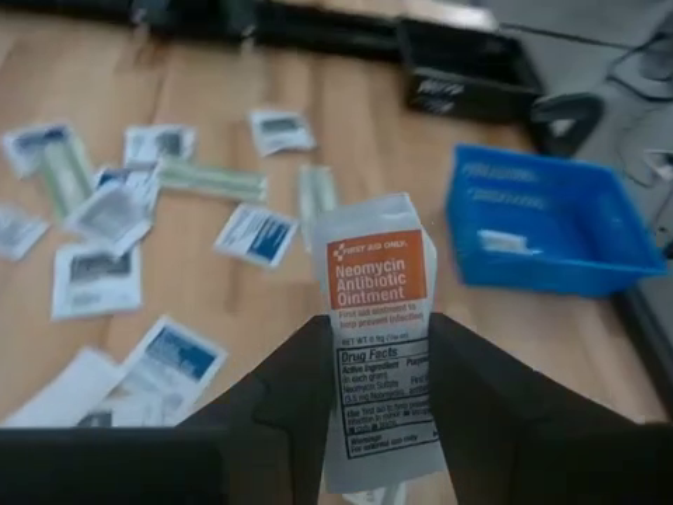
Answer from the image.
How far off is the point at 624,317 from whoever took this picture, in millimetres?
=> Approximately 365 millimetres
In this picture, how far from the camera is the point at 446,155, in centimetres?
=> Approximately 45.2 centimetres
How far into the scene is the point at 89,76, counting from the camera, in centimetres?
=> Approximately 41.6 centimetres
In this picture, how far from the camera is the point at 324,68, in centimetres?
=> Approximately 49.9 centimetres
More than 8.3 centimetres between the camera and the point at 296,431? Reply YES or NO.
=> NO
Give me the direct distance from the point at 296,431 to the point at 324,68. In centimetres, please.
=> Approximately 49.5 centimetres
